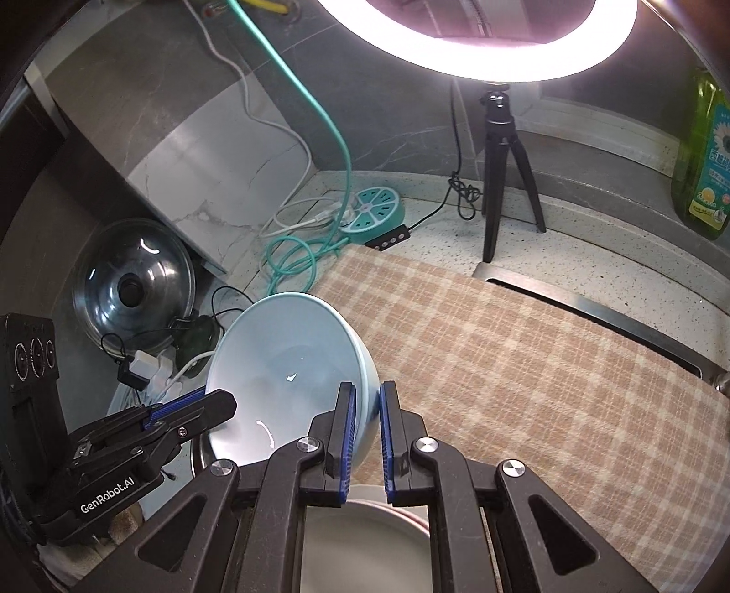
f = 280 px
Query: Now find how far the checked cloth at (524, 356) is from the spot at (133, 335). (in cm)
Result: I get 69.3 cm.
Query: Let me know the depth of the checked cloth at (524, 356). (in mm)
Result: It's 237 mm away.
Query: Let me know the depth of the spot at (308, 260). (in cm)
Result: Roughly 46.6 cm.
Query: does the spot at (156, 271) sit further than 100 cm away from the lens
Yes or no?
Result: no
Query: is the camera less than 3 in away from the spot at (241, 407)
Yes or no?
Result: no
